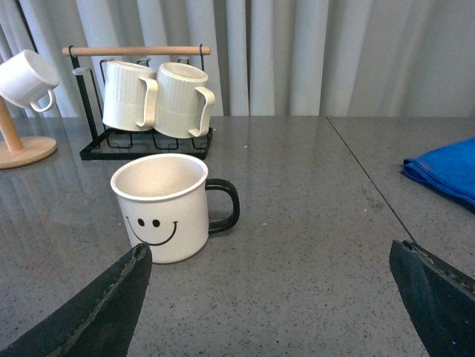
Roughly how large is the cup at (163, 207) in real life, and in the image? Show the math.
Real size ≈ 11.3 cm
Opposite edges: (124, 221), (232, 185)
Size in pixels = √((232 - 124)² + (221 - 185)²) = 114 px
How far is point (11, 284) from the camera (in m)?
0.286
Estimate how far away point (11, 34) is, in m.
0.651
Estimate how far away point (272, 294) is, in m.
0.274
